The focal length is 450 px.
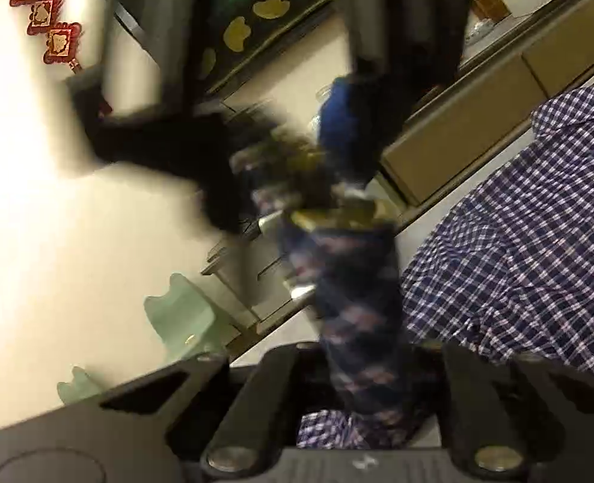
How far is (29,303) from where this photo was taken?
1.889 meters

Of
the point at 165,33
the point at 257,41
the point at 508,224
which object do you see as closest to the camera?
the point at 165,33

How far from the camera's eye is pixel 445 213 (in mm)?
484

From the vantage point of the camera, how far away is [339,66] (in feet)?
5.254

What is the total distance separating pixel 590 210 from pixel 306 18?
143.6cm

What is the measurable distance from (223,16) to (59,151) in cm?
90.1

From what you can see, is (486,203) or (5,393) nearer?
(486,203)

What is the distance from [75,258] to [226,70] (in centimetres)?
105.0

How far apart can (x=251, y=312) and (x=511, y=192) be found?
1262mm

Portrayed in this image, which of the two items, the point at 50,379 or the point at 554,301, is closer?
the point at 554,301

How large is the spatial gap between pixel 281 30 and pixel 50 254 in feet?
4.540

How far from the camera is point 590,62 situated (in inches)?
48.36

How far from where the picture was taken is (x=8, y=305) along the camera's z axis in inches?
74.52

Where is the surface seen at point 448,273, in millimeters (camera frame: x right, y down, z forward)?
(127, 28, 362)

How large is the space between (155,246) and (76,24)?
1.018 metres

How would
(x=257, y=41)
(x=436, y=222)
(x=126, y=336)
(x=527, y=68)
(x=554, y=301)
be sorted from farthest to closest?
(x=126, y=336)
(x=257, y=41)
(x=527, y=68)
(x=436, y=222)
(x=554, y=301)

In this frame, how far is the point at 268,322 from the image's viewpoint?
1565mm

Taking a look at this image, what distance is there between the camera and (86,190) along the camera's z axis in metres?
1.752

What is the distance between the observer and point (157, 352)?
76.60 inches

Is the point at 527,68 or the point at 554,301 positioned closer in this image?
the point at 554,301

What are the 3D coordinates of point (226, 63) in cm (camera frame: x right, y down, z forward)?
(-27.1, -63.6, 152.0)

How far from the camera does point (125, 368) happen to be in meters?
1.972

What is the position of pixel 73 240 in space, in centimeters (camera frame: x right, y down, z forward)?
(-100.0, 0.8, 180.8)
